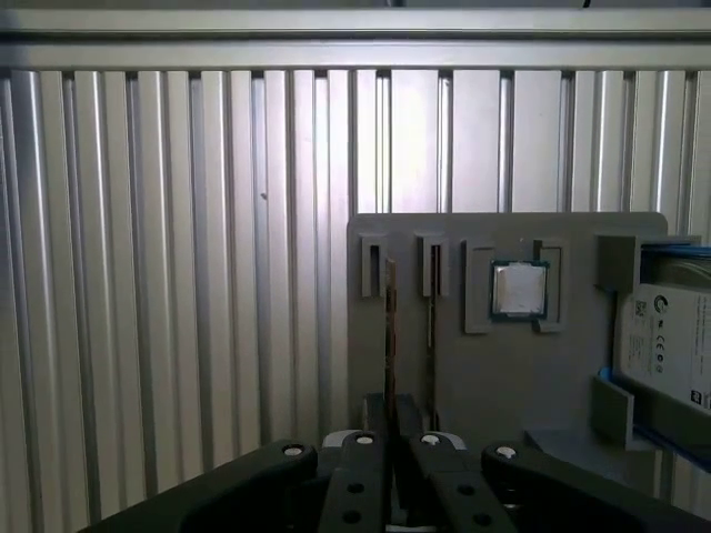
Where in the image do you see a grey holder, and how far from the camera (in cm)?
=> (522, 379), 28.6cm
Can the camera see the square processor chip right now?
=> yes
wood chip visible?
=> no
